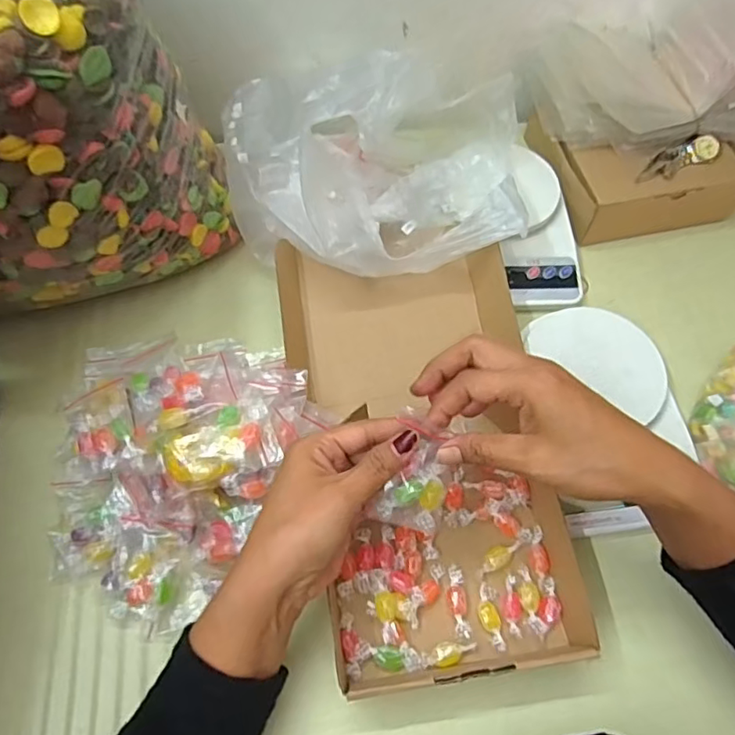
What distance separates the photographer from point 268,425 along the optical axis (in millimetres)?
406

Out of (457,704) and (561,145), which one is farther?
(561,145)

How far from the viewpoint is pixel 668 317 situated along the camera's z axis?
1.701 feet

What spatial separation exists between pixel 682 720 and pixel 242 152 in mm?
527

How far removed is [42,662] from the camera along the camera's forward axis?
38.6 centimetres

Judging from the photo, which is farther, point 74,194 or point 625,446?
point 74,194

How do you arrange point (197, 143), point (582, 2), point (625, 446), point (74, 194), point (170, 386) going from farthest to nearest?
point (582, 2)
point (197, 143)
point (170, 386)
point (74, 194)
point (625, 446)

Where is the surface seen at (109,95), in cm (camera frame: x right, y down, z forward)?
(-15.8, -16.6, 34.6)

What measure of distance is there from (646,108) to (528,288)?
0.609 feet

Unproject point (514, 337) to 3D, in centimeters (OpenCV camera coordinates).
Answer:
(11.6, -2.4, 44.9)

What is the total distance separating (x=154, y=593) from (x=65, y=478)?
0.382ft

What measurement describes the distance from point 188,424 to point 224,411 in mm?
30

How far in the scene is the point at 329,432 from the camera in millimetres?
348

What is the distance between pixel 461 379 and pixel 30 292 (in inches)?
13.16

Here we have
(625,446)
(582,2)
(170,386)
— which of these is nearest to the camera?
(625,446)

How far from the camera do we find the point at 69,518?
41.5 centimetres

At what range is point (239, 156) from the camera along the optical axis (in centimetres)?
47.1

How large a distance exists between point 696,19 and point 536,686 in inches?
23.16

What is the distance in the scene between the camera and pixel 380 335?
19.84 inches

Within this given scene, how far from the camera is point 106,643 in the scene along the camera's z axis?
0.395 m

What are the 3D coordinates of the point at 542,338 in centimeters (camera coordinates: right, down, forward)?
(14.5, -2.4, 47.0)

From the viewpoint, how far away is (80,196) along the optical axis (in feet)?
1.211

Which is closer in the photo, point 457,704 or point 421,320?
point 457,704
